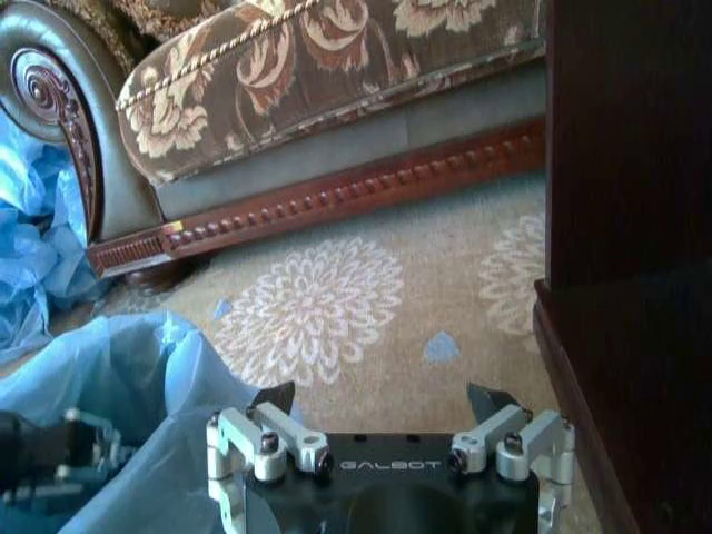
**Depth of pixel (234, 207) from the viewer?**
Around 37.0 in.

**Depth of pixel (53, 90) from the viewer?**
Around 33.6 in.

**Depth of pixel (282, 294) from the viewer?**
Around 35.3 in.

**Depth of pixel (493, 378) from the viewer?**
Around 21.9 in.

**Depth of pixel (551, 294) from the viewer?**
Around 21.0 in.

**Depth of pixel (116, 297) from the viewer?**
Around 45.4 in.

